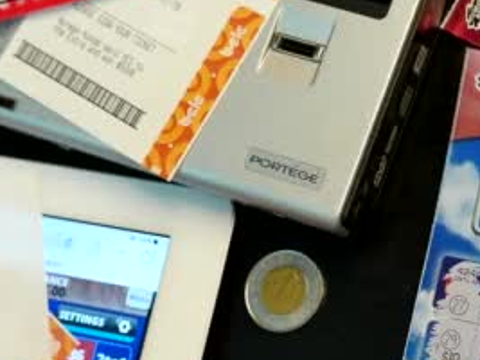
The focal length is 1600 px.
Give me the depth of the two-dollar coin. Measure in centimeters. 54.3cm
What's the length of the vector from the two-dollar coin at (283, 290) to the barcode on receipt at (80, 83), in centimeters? 9.6cm
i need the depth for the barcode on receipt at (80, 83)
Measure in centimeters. 52.5cm
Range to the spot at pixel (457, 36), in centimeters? 53.7cm
